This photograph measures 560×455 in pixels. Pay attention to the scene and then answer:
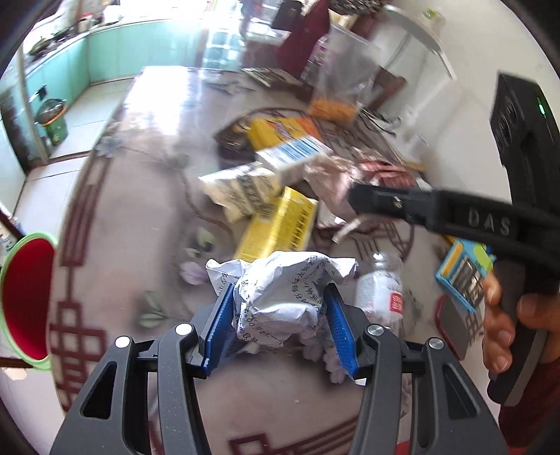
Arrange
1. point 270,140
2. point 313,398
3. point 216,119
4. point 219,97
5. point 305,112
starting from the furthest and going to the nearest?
point 305,112 → point 219,97 → point 216,119 → point 270,140 → point 313,398

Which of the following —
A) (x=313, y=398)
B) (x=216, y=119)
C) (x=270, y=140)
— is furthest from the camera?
(x=216, y=119)

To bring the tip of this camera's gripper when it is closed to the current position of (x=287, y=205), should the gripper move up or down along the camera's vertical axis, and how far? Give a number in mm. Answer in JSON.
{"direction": "up", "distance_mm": 70}

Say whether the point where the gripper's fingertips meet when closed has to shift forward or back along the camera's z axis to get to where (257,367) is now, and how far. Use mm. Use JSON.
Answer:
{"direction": "forward", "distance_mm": 65}

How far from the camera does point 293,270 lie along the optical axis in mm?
96

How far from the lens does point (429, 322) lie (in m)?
0.306

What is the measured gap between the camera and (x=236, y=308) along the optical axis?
101mm

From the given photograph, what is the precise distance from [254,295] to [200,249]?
0.169m

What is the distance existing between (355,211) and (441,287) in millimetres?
396

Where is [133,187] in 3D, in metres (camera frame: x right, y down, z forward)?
(-0.201, -0.066, 0.239)

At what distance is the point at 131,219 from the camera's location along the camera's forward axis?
0.219 meters

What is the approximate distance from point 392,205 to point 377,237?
10.44 inches

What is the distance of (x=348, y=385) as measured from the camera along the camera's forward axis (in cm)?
21.3

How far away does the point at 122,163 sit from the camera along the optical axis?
247 mm

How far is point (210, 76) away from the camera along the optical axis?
44.9 cm

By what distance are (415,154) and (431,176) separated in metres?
0.094

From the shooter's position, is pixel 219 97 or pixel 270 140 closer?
pixel 270 140

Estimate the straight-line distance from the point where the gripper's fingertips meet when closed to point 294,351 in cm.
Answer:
13.0

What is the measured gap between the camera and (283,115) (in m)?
0.441

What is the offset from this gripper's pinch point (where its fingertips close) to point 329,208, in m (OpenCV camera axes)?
(0.035, -0.055, 0.021)

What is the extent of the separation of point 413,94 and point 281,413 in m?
0.960

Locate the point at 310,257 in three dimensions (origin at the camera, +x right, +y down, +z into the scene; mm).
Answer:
(14, 10, 98)

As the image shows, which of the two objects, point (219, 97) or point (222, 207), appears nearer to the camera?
point (222, 207)

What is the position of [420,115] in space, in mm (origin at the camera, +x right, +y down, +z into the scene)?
(477, -410, 533)

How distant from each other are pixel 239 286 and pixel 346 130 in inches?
21.92

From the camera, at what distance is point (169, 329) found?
0.184 m

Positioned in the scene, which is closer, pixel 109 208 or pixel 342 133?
pixel 109 208
